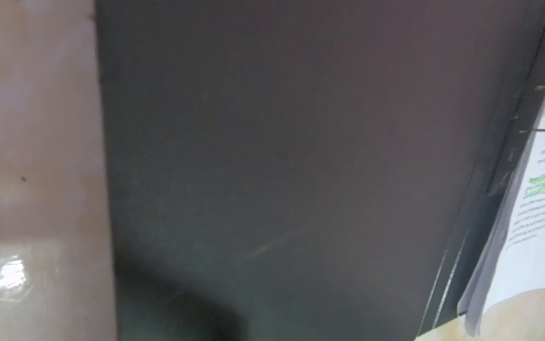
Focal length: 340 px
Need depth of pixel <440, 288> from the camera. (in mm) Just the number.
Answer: 275
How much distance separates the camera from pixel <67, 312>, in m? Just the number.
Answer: 0.11
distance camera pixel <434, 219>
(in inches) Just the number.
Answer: 9
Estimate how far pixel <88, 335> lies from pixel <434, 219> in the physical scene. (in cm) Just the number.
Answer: 20
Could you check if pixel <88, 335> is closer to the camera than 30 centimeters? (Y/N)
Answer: Y
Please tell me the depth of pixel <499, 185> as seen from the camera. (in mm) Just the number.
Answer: 268
